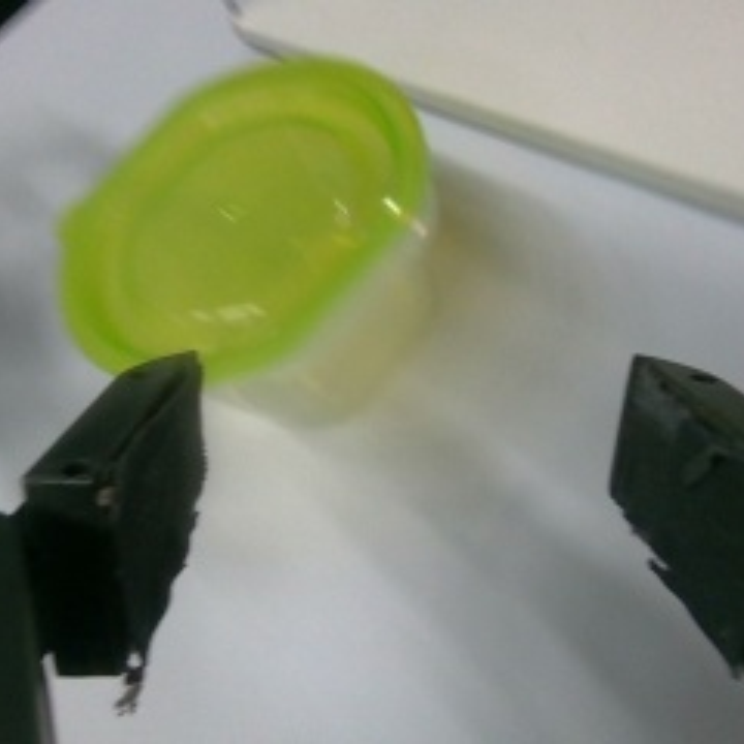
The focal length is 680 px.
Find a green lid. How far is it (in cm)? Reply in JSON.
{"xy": [237, 224], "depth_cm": 17.9}
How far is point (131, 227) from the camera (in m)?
0.191
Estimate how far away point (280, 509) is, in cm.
19.6
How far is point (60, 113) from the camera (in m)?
0.362
